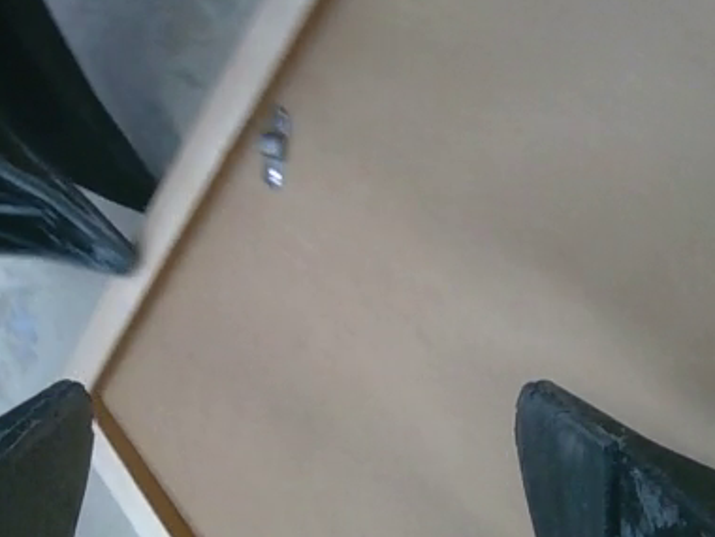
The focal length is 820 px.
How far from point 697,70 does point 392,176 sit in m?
0.079

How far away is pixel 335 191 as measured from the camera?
23.5 centimetres

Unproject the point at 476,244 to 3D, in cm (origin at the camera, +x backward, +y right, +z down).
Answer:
(-20.6, 2.9, -0.6)

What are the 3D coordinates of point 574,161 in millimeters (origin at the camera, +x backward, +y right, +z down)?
(-189, 49, -24)

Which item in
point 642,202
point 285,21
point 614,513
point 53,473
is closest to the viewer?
point 614,513

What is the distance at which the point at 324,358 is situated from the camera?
24.3 cm

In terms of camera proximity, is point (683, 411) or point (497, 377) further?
point (497, 377)

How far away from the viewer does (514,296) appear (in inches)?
7.93

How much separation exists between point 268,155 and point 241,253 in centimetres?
3.2

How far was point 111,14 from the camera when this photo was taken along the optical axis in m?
0.286

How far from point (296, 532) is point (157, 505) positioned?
5.6 cm

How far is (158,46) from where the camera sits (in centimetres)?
27.4

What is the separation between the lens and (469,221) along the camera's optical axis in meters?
0.207

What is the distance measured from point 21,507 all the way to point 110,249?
0.486 ft

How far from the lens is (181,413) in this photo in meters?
0.278

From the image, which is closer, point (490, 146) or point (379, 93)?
point (490, 146)

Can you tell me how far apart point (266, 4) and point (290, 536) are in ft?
0.527

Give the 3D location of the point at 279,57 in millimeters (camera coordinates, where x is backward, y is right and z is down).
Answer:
(-232, -22, -59)

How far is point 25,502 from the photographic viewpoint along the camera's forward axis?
110 mm

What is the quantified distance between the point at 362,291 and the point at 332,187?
3.1 cm

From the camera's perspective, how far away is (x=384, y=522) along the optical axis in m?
0.235

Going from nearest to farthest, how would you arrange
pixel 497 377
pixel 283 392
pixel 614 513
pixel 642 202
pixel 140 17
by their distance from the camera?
pixel 614 513, pixel 642 202, pixel 497 377, pixel 283 392, pixel 140 17

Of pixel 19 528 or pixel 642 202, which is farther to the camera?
pixel 642 202
